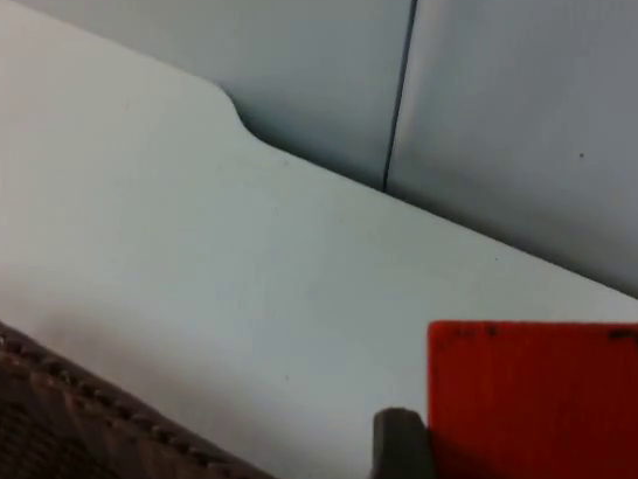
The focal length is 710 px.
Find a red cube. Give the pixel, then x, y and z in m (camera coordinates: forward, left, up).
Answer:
(554, 420), at (0.097, -0.032, -0.025)

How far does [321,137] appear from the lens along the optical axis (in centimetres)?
52.7

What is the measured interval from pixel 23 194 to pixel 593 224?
0.374 metres

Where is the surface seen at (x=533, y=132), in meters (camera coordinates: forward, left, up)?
(0.411, -0.122, 0.061)

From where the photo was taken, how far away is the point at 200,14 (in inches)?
18.28

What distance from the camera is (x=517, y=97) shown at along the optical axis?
0.391 meters

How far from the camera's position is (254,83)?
506 mm

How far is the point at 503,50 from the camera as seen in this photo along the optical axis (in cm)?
36.4

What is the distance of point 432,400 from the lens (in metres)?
0.102

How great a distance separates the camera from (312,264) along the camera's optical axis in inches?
17.90

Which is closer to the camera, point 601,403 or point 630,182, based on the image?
point 601,403

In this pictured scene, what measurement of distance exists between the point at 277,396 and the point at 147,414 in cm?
9.4

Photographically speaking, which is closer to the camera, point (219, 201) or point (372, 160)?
point (219, 201)

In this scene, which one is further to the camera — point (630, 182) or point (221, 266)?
point (221, 266)

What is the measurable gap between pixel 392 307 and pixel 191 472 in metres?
0.158

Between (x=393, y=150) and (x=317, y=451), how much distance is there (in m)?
0.212

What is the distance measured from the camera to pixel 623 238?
1.526ft

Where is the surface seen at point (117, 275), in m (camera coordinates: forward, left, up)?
(0.452, 0.129, -0.023)
